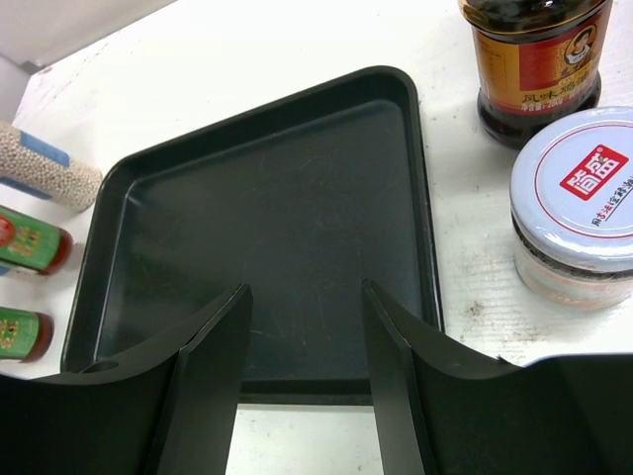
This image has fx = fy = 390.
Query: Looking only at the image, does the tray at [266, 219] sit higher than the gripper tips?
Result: yes
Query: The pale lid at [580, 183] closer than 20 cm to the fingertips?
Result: yes
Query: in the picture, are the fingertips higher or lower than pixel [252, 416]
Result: higher
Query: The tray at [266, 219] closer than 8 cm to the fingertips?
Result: no
